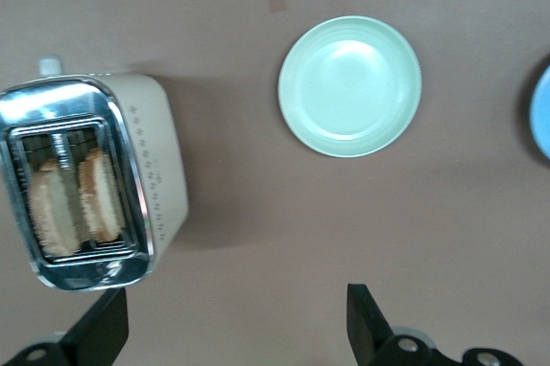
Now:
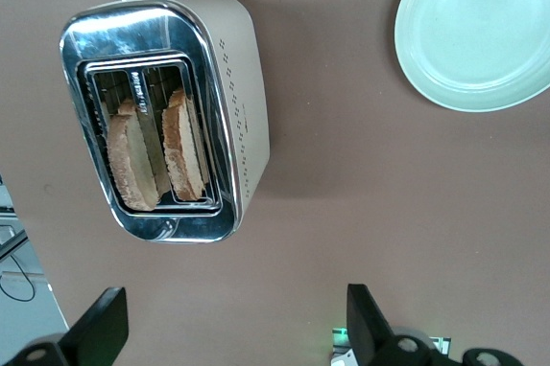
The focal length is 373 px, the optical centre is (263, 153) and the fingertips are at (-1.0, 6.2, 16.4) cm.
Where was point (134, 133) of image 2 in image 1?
[55, 185]
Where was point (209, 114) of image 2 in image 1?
[123, 167]
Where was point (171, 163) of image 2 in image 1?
[86, 206]
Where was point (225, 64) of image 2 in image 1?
[135, 125]
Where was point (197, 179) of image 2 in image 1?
[113, 223]
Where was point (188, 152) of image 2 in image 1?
[103, 198]
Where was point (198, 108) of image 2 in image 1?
[112, 161]
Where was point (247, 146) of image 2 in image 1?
[160, 194]
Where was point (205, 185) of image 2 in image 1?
[121, 229]
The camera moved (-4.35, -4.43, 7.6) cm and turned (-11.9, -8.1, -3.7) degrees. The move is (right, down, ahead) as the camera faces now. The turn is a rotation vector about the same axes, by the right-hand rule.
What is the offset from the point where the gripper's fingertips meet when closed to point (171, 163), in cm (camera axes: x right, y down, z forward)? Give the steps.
Match in image 1: (86, 206)
Lens distortion: small
Without the rotation = (86, 206) rotated by (11.9, 8.1, 3.7) degrees = (147, 118)
Shift in y = 118 - 163 = -45 px
Pixels from centre = 118 - 153 = -35 px
Depth = (focal length × move down - pixels from centre × move ahead) / shift = (373 × (-4.43) - (-35) × 7.6) / (-45) = (-1652.39 - (-266)) / (-45) = -1386.39 / (-45) = 30.8 cm
Right of the camera = (x - centre x) × depth / focal length = (171 - 263) × 30.8 / 373 = -7.6 cm
Down from the camera = (y - centre y) × depth / focal length = (163 - 153) × 30.8 / 373 = 0.8 cm
Offset = (right, down, depth) - fingertips = (-7.6, 0.8, 30.8) - (-1.0, 6.2, 16.4) = (-6.6, -5.4, 14.4) cm
If I closed now, would that point be between the fingertips? no
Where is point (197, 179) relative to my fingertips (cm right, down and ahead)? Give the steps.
Match in image 1: (113, 223)
Lens distortion: small
Without the rotation = (113, 223) rotated by (11.9, 8.1, 3.7) degrees = (172, 136)
Shift in y = 136 - 179 = -43 px
Pixels from centre = 136 - 153 = -17 px
Depth = (focal length × move down - pixels from centre × move ahead) / shift = (373 × (-4.43) - (-17) × 7.6) / (-43) = (-1652.39 - (-129.2)) / (-43) = -1523.19 / (-43) = 35.4 cm
Right of the camera = (x - centre x) × depth / focal length = (197 - 263) × 35.4 / 373 = -6.3 cm
Down from the camera = (y - centre y) × depth / focal length = (179 - 153) × 35.4 / 373 = 2.5 cm
Offset = (right, down, depth) - fingertips = (-6.3, 2.5, 35.4) - (-1.0, 6.2, 16.4) = (-5.3, -3.7, 19.0) cm
If I closed now, would that point be between the fingertips? no
